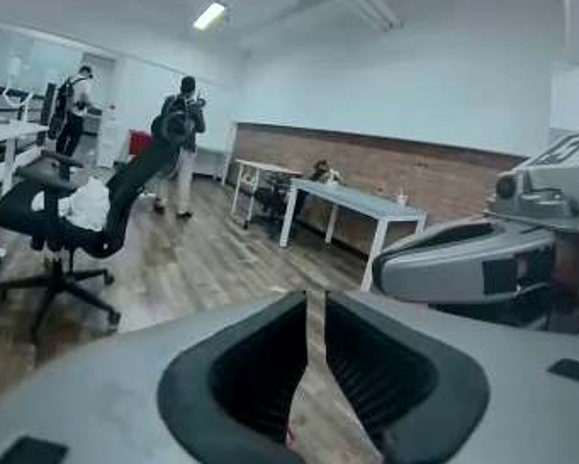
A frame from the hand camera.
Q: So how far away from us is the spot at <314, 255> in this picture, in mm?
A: That's 2749 millimetres.
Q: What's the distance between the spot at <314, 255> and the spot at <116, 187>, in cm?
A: ~201.1 centimetres
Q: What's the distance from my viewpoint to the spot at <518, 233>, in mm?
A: 129 millimetres.
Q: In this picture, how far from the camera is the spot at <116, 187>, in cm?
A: 113.2 centimetres or so.
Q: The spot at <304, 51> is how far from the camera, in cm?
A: Around 333.3 centimetres.
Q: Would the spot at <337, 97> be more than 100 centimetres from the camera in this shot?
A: Yes.
